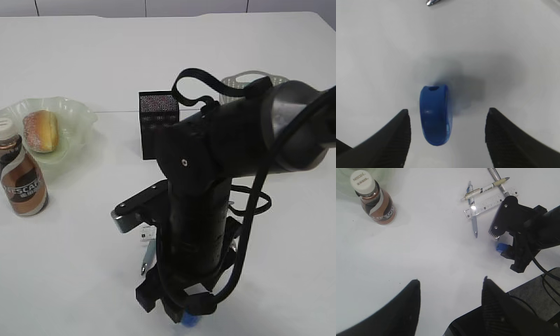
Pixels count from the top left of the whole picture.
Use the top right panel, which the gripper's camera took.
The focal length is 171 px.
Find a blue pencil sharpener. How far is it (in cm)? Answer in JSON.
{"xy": [435, 114], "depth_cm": 11.6}
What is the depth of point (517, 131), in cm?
8.7
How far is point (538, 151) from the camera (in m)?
0.07
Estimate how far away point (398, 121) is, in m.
0.10
